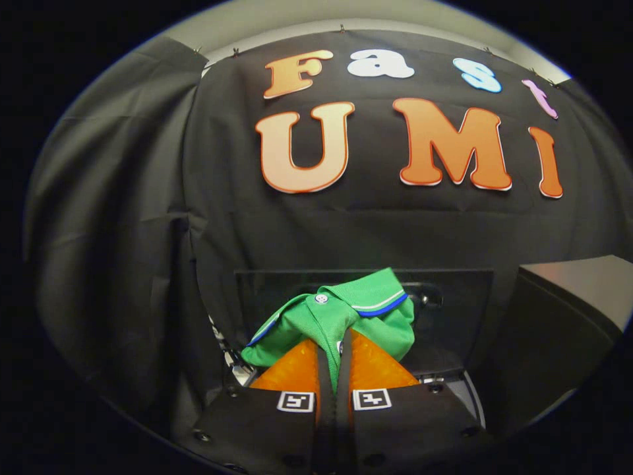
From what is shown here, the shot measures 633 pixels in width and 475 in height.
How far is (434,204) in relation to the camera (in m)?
0.516

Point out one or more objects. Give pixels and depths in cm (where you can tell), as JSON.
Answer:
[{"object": "raised dark washer lid", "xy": [460, 310]}, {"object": "green shirt", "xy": [338, 313], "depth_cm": 13.7}]

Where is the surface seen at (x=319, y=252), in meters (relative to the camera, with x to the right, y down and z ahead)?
(0.009, 0.051, 0.639)

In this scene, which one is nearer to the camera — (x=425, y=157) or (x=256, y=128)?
(x=425, y=157)

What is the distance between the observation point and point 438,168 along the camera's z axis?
494 mm

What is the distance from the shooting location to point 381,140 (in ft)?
1.754

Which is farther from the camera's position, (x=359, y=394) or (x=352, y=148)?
(x=352, y=148)

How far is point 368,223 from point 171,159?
2.434ft

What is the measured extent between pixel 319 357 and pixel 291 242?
0.575 m

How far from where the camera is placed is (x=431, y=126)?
47.7 cm

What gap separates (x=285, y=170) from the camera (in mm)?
638

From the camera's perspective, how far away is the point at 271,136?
0.637m

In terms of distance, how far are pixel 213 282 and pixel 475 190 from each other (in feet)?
3.143

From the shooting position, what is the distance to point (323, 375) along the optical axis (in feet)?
0.279

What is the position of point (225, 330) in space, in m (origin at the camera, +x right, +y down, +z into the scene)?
(-0.392, 0.438, 0.749)

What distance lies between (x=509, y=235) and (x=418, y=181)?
362 millimetres

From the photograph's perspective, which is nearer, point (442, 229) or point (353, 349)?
point (353, 349)

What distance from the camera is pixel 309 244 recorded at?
2.121 ft
